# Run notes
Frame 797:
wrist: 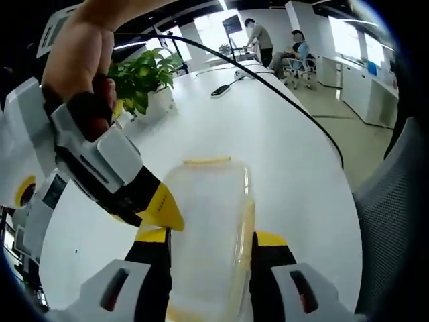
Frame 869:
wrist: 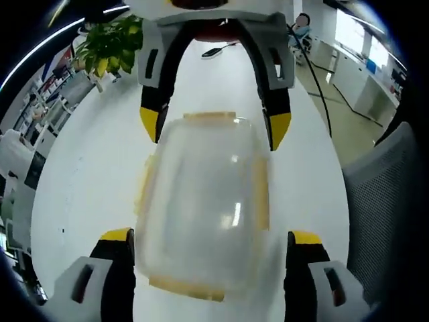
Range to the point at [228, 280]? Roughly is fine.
130 millimeters
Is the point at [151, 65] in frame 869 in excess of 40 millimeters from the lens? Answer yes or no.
Yes
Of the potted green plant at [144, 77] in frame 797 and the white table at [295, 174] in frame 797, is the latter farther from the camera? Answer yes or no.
No
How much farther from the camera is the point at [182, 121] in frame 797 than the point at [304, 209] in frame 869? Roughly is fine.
289 millimeters
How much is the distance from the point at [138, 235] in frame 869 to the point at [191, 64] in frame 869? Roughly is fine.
519 millimeters
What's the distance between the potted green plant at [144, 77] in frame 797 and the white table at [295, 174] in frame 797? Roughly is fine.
531 millimeters
